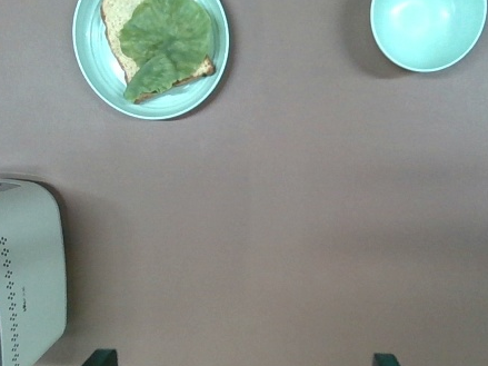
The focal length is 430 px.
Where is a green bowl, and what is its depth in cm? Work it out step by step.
Pixel: (428, 8)
Edge pixels: (370, 10), (486, 10)
Apparent size = 486 − 370 = 116 px
Actual size ≈ 13.4 cm
Depth = focal length × actual size / apparent size = 430 × 13.4 / 116 = 49.7 cm
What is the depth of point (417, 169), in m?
0.592
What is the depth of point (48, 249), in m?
0.568
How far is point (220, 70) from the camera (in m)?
0.552
